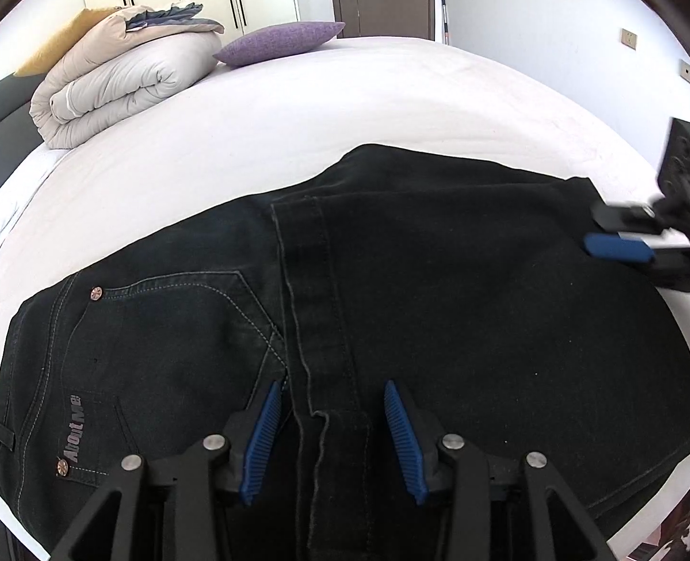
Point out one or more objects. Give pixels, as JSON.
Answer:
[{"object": "purple fabric pillow", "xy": [282, 40]}, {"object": "mustard-yellow cushion", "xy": [50, 51]}, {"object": "brown wooden door", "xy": [383, 5]}]

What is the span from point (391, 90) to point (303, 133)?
0.19 m

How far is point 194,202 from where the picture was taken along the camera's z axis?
0.725 ft

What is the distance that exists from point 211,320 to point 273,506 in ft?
0.32

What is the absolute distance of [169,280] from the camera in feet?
0.54

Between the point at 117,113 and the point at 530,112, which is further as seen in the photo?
the point at 117,113

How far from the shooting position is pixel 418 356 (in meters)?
0.12

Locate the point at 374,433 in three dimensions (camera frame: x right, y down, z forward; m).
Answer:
(0.012, 0.059, 0.103)

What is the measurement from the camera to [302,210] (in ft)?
0.54

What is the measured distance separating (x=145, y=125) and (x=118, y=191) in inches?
13.30

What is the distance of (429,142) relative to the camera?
0.25 metres

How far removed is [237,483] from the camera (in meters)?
0.06

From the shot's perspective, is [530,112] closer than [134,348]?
No

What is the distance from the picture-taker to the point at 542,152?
24.6 cm

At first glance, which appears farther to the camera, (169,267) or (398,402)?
(169,267)

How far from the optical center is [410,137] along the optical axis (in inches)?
10.18

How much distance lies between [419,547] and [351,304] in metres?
0.11

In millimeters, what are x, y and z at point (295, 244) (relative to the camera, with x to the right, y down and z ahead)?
(-26, -19, 155)
